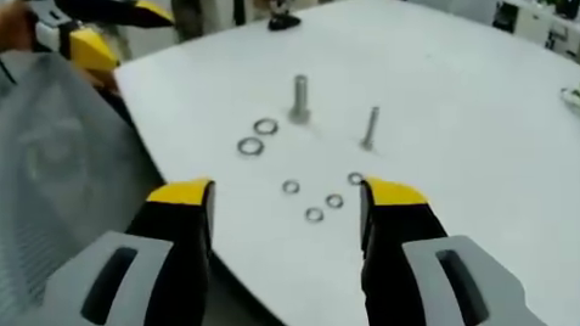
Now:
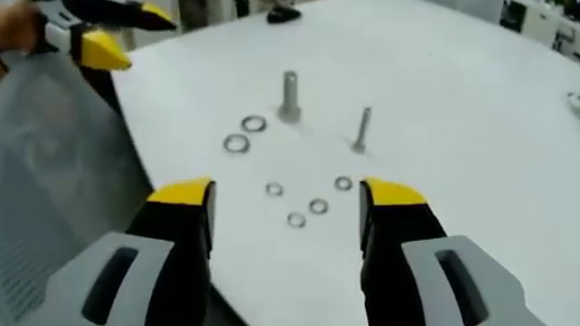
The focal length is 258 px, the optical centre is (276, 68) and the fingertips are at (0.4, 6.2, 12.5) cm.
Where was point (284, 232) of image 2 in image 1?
[301, 227]
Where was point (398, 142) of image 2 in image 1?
[403, 140]
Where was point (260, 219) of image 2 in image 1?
[277, 216]
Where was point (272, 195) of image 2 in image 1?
[289, 192]
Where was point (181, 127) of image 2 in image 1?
[193, 132]
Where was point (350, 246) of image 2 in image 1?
[351, 246]
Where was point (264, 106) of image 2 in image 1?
[275, 109]
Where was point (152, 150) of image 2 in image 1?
[165, 155]
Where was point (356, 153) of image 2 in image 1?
[365, 151]
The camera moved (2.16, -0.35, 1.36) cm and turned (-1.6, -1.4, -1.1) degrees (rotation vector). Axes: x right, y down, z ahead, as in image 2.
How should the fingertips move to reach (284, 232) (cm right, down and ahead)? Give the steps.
Same point in image 1: (301, 227)
Lens distortion: too large to triangulate
Estimated depth: about 20.0 cm
Right of the camera: about 0.7 cm
Down from the camera: about 14.8 cm
Offset = (right, down, depth) - fingertips = (0.7, 14.8, 20.0) - (0.4, 6.2, 12.5) = (0.3, 8.6, 7.5) cm
Between the fingers? no
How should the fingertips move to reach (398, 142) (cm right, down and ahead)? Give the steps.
Same point in image 1: (403, 140)
Lens distortion: too large to triangulate
Estimated depth: about 29.3 cm
Right of the camera: about 15.5 cm
Down from the camera: about 9.4 cm
Offset = (right, down, depth) - fingertips = (15.5, 9.4, 29.3) - (0.4, 6.2, 12.5) = (15.1, 3.2, 16.8) cm
Between the fingers? no
